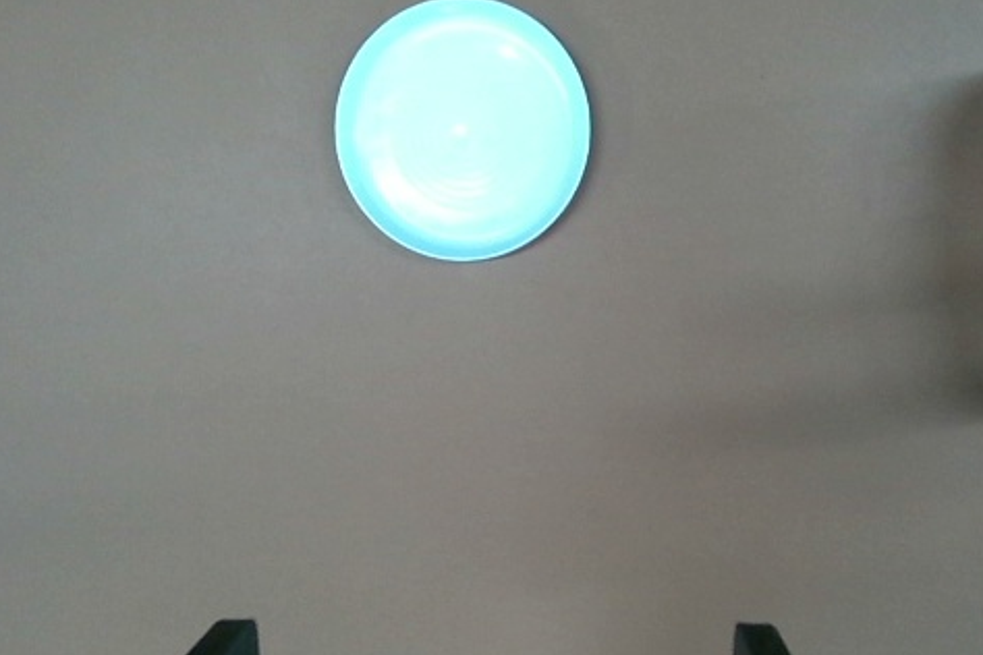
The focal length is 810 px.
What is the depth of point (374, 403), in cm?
63.1
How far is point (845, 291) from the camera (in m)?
0.601
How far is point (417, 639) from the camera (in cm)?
66.2
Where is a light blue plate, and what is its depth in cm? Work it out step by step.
Location: (463, 106)
Opposite edges: (371, 37), (554, 220)
Size in pixels = √((554 − 371)² + (220 − 37)²) = 259 px
Physical size ≈ 18.5 cm
Depth = focal length × physical size / size in pixels = 810 × 18.5 / 259 = 57.9 cm
